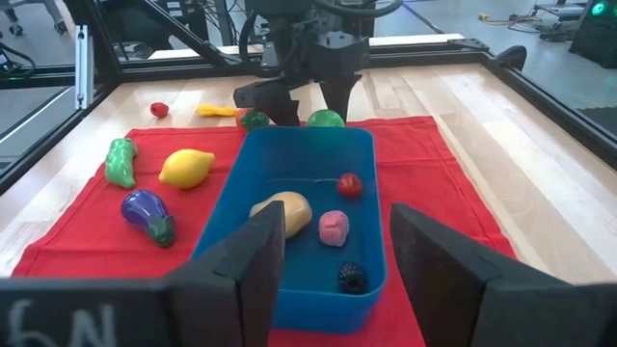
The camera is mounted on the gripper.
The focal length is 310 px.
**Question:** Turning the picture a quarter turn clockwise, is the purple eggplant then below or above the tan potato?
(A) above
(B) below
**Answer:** (A)

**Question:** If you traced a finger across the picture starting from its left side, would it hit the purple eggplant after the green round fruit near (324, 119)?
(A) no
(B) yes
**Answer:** (A)

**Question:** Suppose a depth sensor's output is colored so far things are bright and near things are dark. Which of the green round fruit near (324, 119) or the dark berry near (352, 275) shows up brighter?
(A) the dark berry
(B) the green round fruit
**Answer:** (B)

